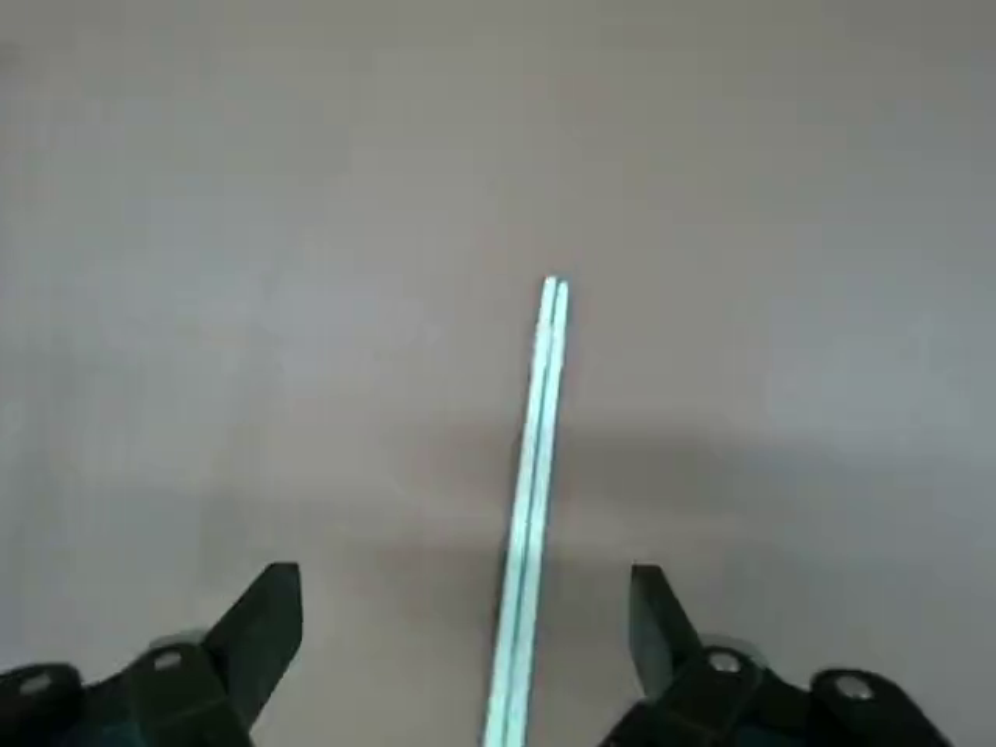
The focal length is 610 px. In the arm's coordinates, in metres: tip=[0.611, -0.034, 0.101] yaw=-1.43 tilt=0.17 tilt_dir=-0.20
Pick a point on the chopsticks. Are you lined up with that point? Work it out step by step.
Chopsticks: pixel (529, 500)
Spot straight below the gripper: (471, 509)
Error right in the image ≈ 0.025 m
Error up in the image ≈ 0.004 m
Image right, in the arm's axes = (cos(yaw), sin(yaw)) = (cos(-1.43), sin(-1.43)) = (0.140, -0.990)
Image up, in the arm's axes = (-sin(yaw), cos(yaw)) = (0.990, 0.140)
Move = error right × image right + error up × image up = 0.025 × (0.140, -0.990) + 0.004 × (0.990, 0.140) = (0.007, -0.024) m
Target = tip + move = (0.611, -0.034) + (0.007, -0.024) = (0.618, -0.058) m
Length of the move = √(0.007² + (-0.024)²) = 0.025 m
Lined up (within 0.02 m)? 0.025 ≥ 0.02, so no
